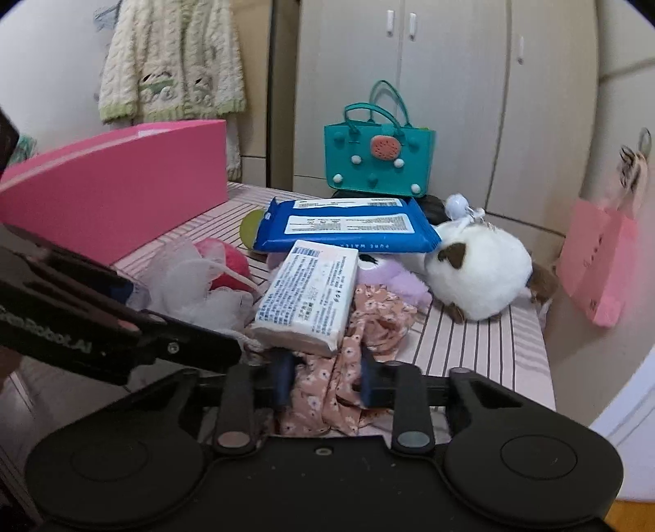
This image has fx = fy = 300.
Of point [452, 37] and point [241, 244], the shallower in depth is point [241, 244].
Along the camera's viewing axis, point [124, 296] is 0.146 meters out.
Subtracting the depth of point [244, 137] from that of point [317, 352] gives -1.056 meters.
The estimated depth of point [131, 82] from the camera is 0.653 meters.
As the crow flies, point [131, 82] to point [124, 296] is 0.948 meters.
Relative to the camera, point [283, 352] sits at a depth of 0.131 meters.
